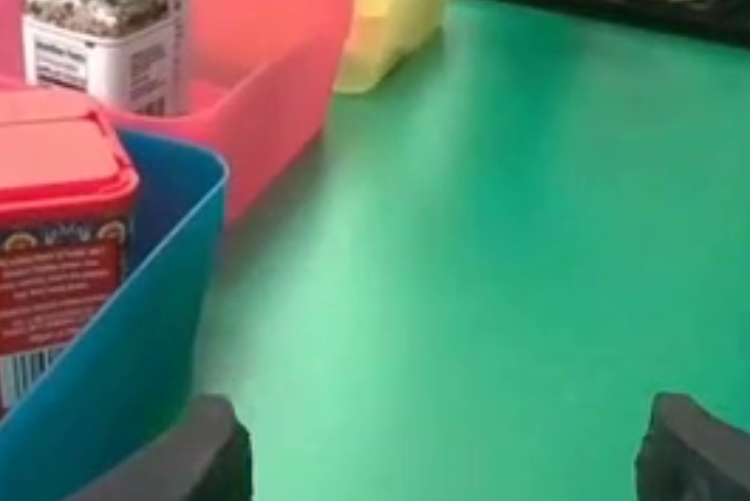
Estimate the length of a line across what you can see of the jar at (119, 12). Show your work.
Real span ≈ 5.3 cm
Edge pixels: (27, 8), (171, 15)
Span in the image = √((171 − 27)² + (15 − 8)²) = 144 px
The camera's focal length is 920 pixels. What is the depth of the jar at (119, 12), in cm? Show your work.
Distance = focal length × real span / span in the image = 920 × 5.3 / 144 = 33.9 cm
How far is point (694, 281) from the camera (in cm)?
41.5
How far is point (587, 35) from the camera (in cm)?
70.9
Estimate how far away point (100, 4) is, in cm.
33.9
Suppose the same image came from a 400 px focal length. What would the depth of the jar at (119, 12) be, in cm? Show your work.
Distance = focal length × real span / span in the image = 400 × 5.3 / 144 = 14.7 cm
